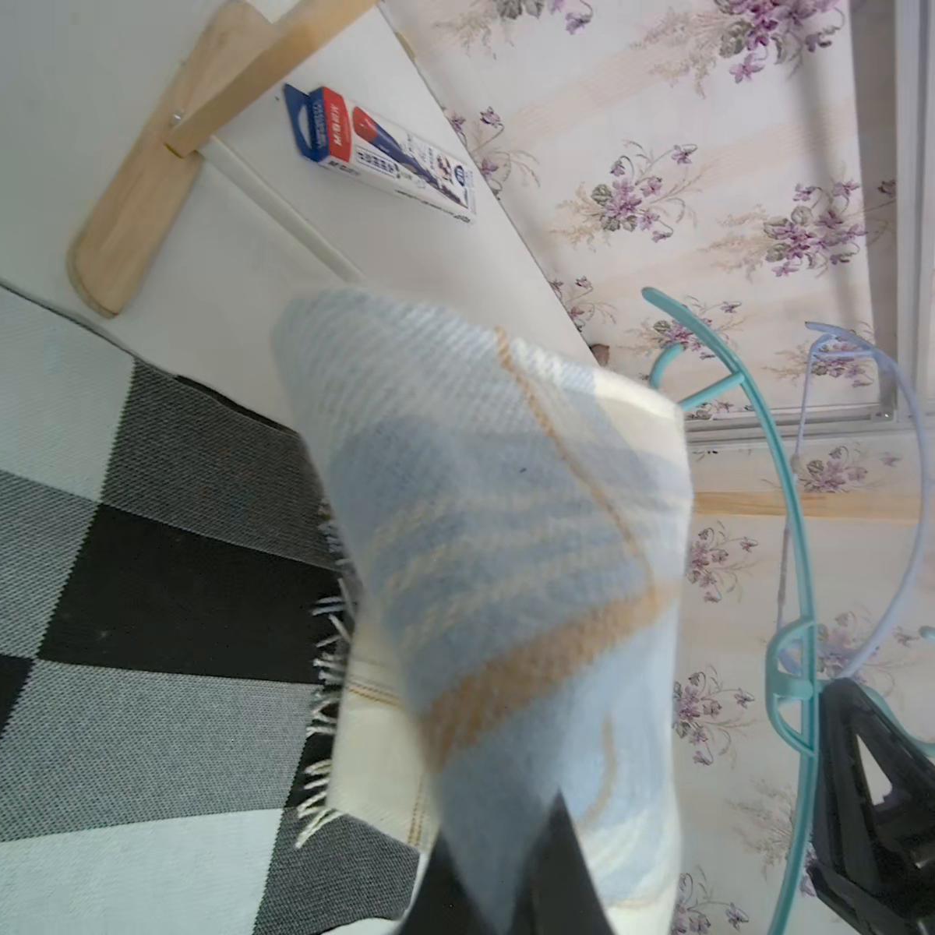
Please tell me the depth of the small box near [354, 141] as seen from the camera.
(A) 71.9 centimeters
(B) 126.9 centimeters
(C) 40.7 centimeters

(C) 40.7 centimeters

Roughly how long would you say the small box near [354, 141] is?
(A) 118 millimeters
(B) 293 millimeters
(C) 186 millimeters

(C) 186 millimeters

